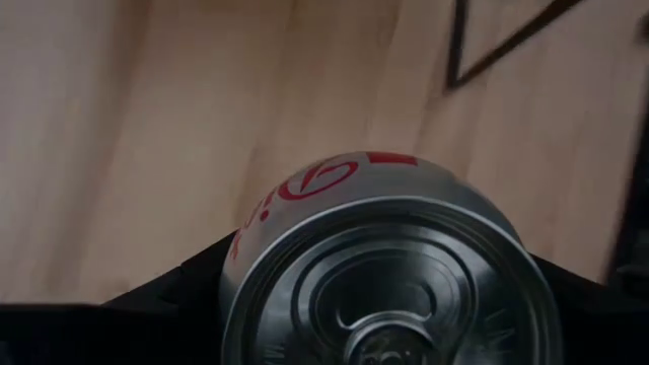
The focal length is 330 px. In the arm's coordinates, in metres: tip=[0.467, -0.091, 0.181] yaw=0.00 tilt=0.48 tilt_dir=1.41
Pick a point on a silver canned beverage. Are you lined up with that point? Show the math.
Silver canned beverage: pixel (381, 274)
Going straight down, the gripper lands at: (357, 242)
Gap right in the image ≈ -0.002 m
Gap up in the image ≈ -0.004 m
Image right, in the arm's axes = (cos(yaw), sin(yaw)) = (cos(0.00), sin(0.00)) = (1.000, 0.000)
Image up, in the arm's axes = (-sin(yaw), cos(yaw)) = (0.000, 1.000)
Move = gap right × image right + gap up × image up = -0.002 × (1.000, 0.000) + (-0.004) × (0.000, 1.000) = (-0.002, -0.004) m
Target = tip + move = (0.467, -0.091) + (-0.002, -0.004) = (0.465, -0.095) m
Distance to move = √((-0.002)² + (-0.004)²) = 0.004 m
Lined up (within 0.02 m)? 0.004 < 0.02, so yes
